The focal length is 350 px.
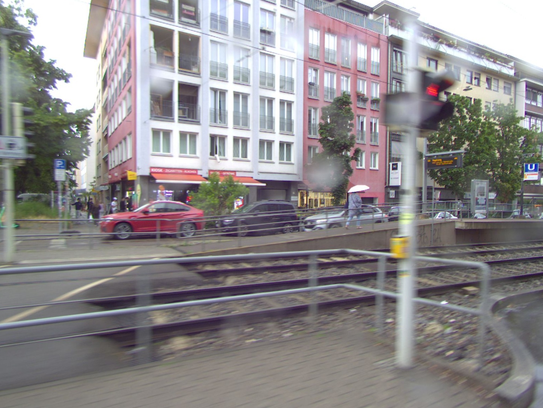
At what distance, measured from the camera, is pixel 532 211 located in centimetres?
2447

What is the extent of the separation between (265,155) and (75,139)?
43.3 ft

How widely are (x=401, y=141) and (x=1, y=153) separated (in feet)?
28.6

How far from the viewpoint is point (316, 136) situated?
27.6m

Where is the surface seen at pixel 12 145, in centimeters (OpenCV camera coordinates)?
(-608, -130, 783)

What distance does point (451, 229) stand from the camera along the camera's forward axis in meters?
16.8

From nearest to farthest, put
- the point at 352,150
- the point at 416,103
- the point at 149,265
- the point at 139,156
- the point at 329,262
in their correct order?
1. the point at 416,103
2. the point at 149,265
3. the point at 329,262
4. the point at 139,156
5. the point at 352,150

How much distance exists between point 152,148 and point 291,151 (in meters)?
10.3

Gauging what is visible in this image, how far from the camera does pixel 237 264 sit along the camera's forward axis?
368 inches

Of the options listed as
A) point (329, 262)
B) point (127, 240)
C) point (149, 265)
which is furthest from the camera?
point (127, 240)

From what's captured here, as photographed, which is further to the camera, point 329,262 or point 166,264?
point 329,262

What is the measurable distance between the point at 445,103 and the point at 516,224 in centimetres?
1919

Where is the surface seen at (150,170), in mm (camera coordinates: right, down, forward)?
(-7154, -1893, 20221)

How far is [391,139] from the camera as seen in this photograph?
325 cm

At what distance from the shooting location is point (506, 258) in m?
11.3

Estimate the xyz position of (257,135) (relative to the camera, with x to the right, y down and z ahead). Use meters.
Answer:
(-1.02, -4.61, 24.41)

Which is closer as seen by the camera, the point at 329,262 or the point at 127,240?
the point at 329,262

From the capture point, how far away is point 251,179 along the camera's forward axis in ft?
73.8

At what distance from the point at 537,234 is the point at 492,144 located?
15.9 metres

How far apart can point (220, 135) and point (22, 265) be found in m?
17.5

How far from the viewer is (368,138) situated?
101 ft

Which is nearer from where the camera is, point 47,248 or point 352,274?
point 352,274

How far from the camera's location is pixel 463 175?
31118mm
